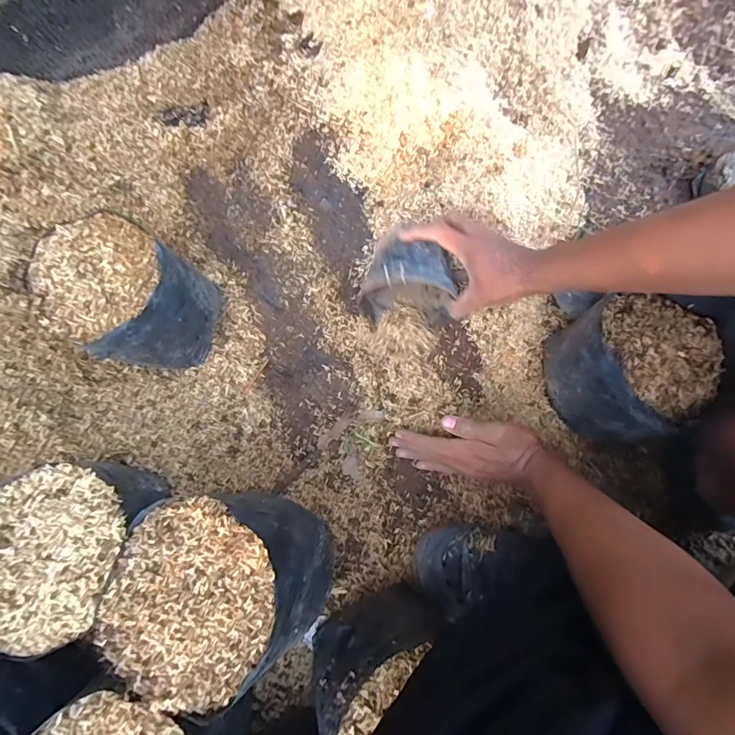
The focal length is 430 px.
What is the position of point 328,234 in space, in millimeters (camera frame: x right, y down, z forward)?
(-60, -205, 655)

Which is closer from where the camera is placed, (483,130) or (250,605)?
(250,605)

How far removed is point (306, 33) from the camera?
2.487ft

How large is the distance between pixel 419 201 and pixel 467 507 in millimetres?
430

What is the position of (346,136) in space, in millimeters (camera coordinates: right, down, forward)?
(-35, -376, 694)

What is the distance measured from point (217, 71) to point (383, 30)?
0.29m

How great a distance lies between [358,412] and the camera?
583 mm

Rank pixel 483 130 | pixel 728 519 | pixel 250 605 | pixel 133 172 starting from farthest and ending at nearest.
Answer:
pixel 133 172, pixel 483 130, pixel 728 519, pixel 250 605

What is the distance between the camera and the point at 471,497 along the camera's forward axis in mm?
540

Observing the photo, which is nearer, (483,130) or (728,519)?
(728,519)

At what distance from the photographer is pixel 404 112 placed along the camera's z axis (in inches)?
24.65

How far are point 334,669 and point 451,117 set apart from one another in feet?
2.21

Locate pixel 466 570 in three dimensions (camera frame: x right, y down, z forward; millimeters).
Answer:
(110, 225, 472)

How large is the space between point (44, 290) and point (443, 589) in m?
0.54

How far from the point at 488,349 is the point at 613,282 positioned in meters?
0.22

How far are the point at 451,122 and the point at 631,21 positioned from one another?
0.43 meters

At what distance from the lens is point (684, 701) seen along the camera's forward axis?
0.22 m

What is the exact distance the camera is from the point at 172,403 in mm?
563

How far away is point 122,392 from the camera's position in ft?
1.84

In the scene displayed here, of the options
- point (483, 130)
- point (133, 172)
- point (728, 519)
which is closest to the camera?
point (728, 519)

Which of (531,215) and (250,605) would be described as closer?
(250,605)

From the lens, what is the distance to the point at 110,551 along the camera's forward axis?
38.4cm

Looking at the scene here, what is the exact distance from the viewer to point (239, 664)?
1.135ft
